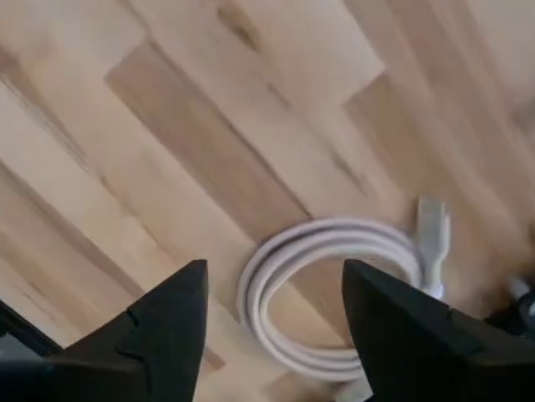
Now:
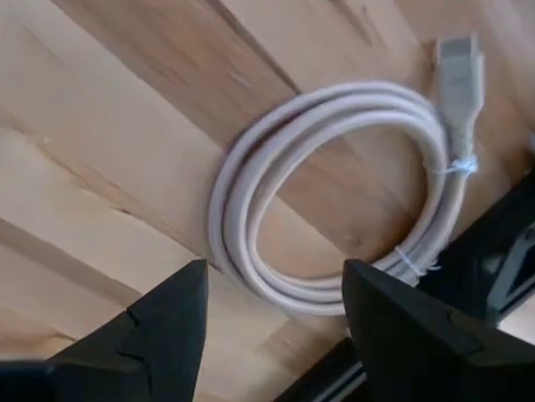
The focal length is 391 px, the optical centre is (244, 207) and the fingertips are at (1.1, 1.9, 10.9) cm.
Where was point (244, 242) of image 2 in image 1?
[257, 306]
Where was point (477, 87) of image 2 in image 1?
[444, 238]
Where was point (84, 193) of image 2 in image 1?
[163, 255]
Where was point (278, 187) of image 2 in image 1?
[289, 275]
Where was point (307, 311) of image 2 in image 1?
[304, 372]
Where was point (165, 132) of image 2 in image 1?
[219, 227]
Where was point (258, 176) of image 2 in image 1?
[277, 265]
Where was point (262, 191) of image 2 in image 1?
[277, 276]
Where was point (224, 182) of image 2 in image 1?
[254, 264]
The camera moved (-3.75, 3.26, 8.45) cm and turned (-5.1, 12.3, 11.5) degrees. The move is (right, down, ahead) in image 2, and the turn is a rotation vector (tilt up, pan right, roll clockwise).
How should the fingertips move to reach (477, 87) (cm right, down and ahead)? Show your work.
Same point in image 1: (444, 238)
Lens distortion: small
With the camera's turn undone = (444, 238) rotated by (5.1, -12.3, -11.5) degrees = (346, 173)
Disparity in x = 346 - 477 = -131 px
Pixels from centre = 346 - 244 = 102 px
Depth = (focal length × move right - pixels from centre × move ahead) / disparity = (391 × (-3.75) - 102 × 8.45) / (-131) = (-1466.25 - 861.9) / (-131) = -2328.15 / (-131) = 17.8 cm
Right of the camera = (x - centre x) × depth / focal length = (477 - 244) × 17.8 / 391 = 10.6 cm
Down from the camera = (y - centre y) × depth / focal length = (87 - 207) × 17.8 / 391 = -5.5 cm
Offset = (right, down, depth) - fingertips = (10.6, -5.5, 17.8) - (1.1, 1.9, 10.9) = (9.5, -7.4, 6.9) cm
Between the fingers? no
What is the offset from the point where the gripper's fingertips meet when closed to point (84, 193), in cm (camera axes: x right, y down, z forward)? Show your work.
Same point in image 1: (163, 255)
Lens distortion: small
With the camera's turn undone = (163, 255) rotated by (5.1, -12.3, -11.5) degrees = (80, 247)
Disparity in y = 247 - 193 = 54 px
Pixels from centre = 247 - 207 = 40 px
Depth = (focal length × move down - pixels from centre × move ahead) / disparity = (391 × 3.26 - 40 × 8.45) / 54 = (1274.66 - 338) / 54 = 936.66 / 54 = 17.3 cm
Right of the camera = (x - centre x) × depth / focal length = (84 - 244) × 17.3 / 391 = -7.1 cm
Down from the camera = (y - centre y) × depth / focal length = (193 - 207) × 17.3 / 391 = -0.6 cm
Offset = (right, down, depth) - fingertips = (-7.1, -0.6, 17.3) - (1.1, 1.9, 10.9) = (-8.2, -2.5, 6.4) cm
Between the fingers? no
